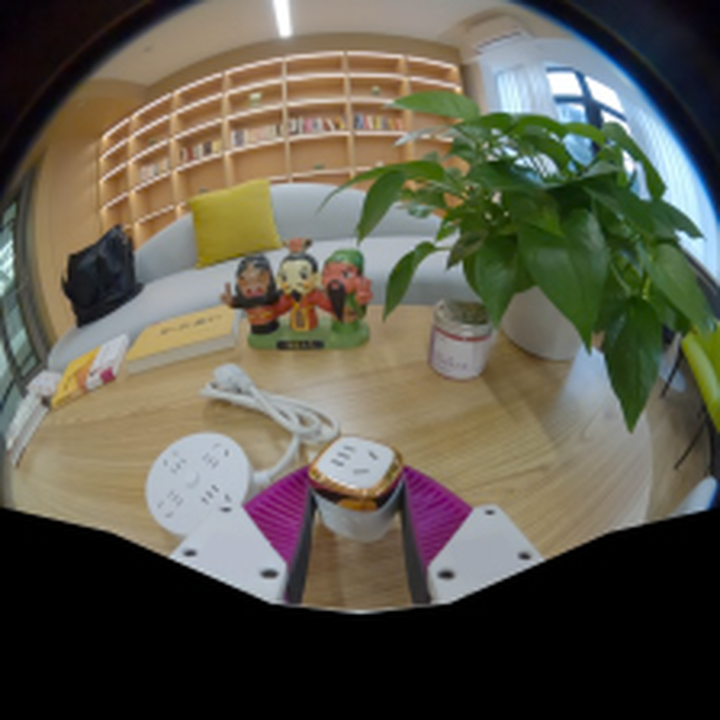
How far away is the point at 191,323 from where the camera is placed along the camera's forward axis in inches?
16.05

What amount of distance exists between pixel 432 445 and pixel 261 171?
2.702m

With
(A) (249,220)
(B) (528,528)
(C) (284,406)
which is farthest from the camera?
(A) (249,220)

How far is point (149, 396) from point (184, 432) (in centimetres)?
11.0

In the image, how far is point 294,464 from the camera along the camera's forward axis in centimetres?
22.1

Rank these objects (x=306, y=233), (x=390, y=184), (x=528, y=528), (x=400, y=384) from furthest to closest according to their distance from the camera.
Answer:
(x=306, y=233) > (x=400, y=384) > (x=390, y=184) > (x=528, y=528)

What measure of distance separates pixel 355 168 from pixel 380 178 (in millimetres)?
2403

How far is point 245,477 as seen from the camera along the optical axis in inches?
7.02

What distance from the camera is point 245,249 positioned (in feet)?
3.479

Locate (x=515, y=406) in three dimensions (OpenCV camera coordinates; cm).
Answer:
(16.2, 5.0, 25.9)

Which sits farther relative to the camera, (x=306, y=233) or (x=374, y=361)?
(x=306, y=233)

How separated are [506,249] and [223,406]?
13.11 inches

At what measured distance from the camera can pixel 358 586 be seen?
0.136m

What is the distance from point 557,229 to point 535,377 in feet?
0.638

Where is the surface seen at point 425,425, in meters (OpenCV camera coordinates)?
(0.061, 0.062, 0.252)

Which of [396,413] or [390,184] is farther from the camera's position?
[396,413]

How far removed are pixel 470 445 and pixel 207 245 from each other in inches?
48.09

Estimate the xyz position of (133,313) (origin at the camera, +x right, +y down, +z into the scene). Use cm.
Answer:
(-75.3, -15.1, 69.0)

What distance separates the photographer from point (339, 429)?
0.247m

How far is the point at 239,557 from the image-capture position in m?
0.067

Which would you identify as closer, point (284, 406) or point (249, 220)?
point (284, 406)

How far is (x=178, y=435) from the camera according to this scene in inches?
9.63

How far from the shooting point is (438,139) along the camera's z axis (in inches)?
81.82
